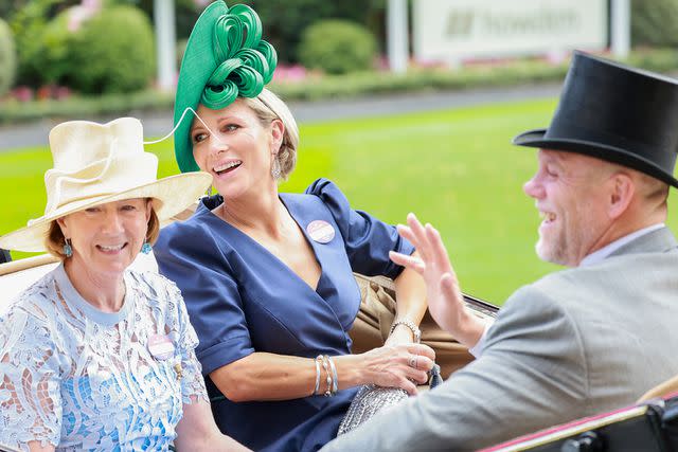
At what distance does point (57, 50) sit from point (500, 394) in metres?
20.7

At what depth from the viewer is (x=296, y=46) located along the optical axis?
28531mm

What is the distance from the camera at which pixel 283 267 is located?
3.11m

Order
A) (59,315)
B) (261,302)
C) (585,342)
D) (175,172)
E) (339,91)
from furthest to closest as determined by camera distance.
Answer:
(339,91)
(175,172)
(261,302)
(59,315)
(585,342)

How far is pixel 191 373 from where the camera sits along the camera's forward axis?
282cm

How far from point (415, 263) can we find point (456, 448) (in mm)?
561

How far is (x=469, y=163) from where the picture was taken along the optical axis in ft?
46.1

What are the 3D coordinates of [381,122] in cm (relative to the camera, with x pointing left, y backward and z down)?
(-71, -1886, -172)

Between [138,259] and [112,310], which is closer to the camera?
[112,310]

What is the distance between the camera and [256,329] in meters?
3.02

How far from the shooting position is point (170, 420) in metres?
2.72

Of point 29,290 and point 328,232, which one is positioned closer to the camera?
point 29,290

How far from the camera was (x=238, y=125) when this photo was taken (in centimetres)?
314

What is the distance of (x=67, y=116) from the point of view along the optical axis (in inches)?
771

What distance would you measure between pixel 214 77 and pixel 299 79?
1966 centimetres

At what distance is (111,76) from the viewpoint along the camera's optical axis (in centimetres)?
2141

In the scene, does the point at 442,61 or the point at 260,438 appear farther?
the point at 442,61

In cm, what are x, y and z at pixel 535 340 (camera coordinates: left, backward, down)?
(-34, -198, 20)

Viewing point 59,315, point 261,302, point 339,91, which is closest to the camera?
point 59,315

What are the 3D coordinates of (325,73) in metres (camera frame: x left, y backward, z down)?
(0.28, -24.39, -3.27)

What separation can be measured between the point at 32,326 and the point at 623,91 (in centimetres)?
133

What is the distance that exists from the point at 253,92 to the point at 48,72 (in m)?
20.1

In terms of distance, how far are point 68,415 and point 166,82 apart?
791 inches
